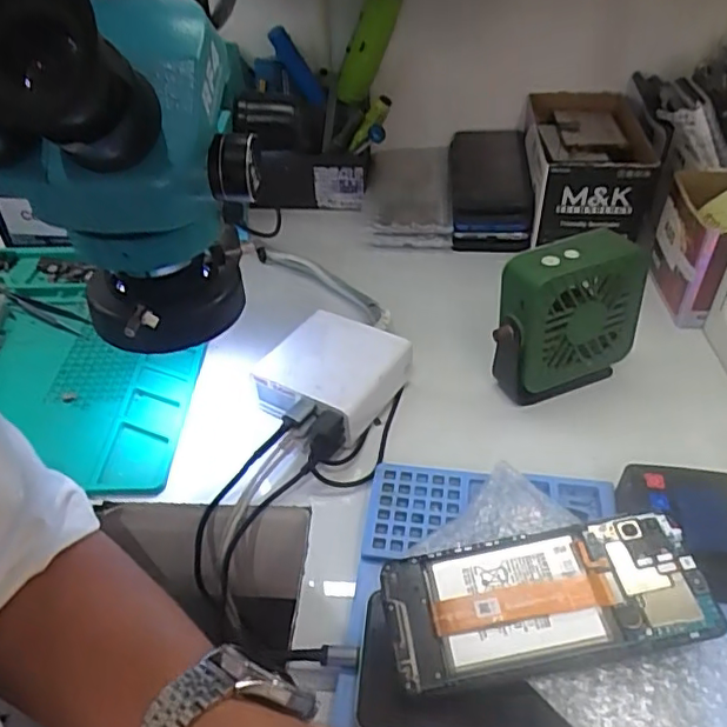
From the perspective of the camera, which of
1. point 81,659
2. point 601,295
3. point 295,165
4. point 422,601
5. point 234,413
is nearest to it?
point 81,659

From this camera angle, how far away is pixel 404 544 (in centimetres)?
38.6

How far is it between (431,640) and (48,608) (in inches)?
7.50

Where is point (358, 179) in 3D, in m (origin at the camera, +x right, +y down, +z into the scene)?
(-0.006, -0.194, 0.694)

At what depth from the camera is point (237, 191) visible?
322mm

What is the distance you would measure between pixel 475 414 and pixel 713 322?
20.5 cm

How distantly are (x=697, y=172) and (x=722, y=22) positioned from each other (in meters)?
0.27

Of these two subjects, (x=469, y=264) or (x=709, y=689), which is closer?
(x=709, y=689)

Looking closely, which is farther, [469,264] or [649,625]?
[469,264]

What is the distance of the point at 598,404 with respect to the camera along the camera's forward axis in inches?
19.23

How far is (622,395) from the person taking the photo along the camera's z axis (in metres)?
0.49

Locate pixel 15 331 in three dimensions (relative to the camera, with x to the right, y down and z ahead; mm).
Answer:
(-309, -29, 585)

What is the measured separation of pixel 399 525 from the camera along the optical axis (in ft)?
1.30

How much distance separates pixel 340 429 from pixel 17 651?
0.707ft

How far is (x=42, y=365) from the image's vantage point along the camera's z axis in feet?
1.82

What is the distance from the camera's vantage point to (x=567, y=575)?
339 millimetres

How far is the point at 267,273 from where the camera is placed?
0.64 meters

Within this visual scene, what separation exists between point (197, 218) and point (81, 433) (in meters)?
0.23

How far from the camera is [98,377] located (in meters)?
0.52

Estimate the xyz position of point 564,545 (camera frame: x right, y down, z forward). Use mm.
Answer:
(106, 96, 348)

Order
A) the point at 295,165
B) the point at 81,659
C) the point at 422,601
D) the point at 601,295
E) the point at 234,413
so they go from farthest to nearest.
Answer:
the point at 295,165 > the point at 234,413 > the point at 601,295 > the point at 422,601 > the point at 81,659

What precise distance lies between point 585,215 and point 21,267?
1.784 feet

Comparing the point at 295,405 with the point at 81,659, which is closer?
the point at 81,659
